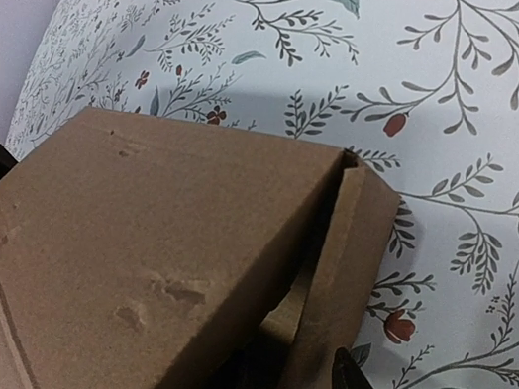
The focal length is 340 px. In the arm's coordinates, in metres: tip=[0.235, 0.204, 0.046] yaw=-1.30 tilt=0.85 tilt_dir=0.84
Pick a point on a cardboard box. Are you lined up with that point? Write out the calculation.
Cardboard box: pixel (133, 252)
Where the gripper would land if it went straight down: (289, 363)
Gap right in the picture ≈ -0.023 m
Gap up in the picture ≈ 0.032 m
Picture right, in the arm's axes = (cos(yaw), sin(yaw)) = (cos(-1.30), sin(-1.30)) = (0.267, -0.964)
Picture up, in the arm's axes = (-sin(yaw), cos(yaw)) = (0.964, 0.267)
Move = gap right × picture right + gap up × picture up = -0.023 × (0.267, -0.964) + 0.032 × (0.964, 0.267) = (0.025, 0.031) m
Target = tip + move = (0.235, 0.204) + (0.025, 0.031) = (0.260, 0.235) m
Distance to move = √(0.025² + 0.031²) = 0.040 m
Lined up (within 0.02 m)? 0.040 ≥ 0.02, so no
